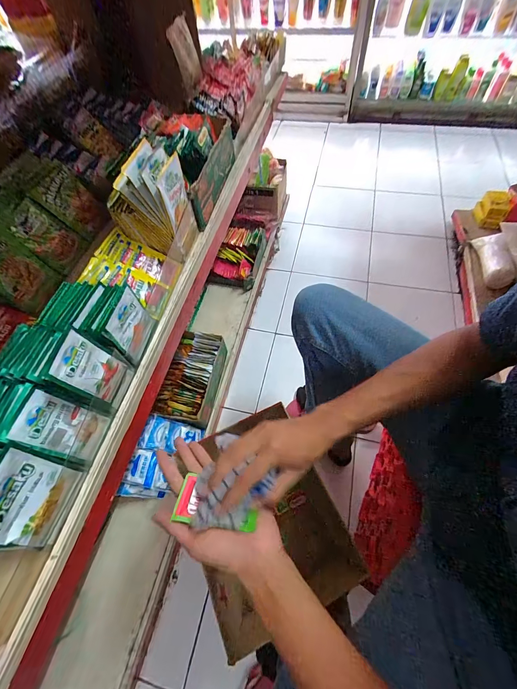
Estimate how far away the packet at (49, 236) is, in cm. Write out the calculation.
Opposite edges: (0, 202), (77, 260)
Actual span ≈ 17.3 cm
Span in pixels = sqrt((77 - 0)^2 + (260 - 202)^2) = 96 px
Focal length ≈ 290 px
Depth = focal length * actual span / span in pixels = 290 * 17.3 / 96 = 52.3 cm
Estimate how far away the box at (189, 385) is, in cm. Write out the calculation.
Opposite edges: (205, 333), (178, 421)
Actual span ≈ 25.5 cm
Span in pixels = sqrt((205 - 178)^2 + (421 - 333)^2) = 92 px
Depth = focal length * actual span / span in pixels = 290 * 25.5 / 92 = 80.4 cm
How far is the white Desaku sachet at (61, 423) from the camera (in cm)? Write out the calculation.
Opposite edges: (6, 399), (102, 439)
Actual span ≈ 12.4 cm
Span in pixels = sqrt((102 - 6)^2 + (439 - 399)^2) = 104 px
Depth = focal length * actual span / span in pixels = 290 * 12.4 / 104 = 34.6 cm
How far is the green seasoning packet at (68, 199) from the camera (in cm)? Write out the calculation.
Opposite edges: (41, 165), (108, 217)
Actual span ≈ 16.4 cm
Span in pixels = sqrt((108 - 41)^2 + (217 - 165)^2) = 85 px
Depth = focal length * actual span / span in pixels = 290 * 16.4 / 85 = 56.0 cm
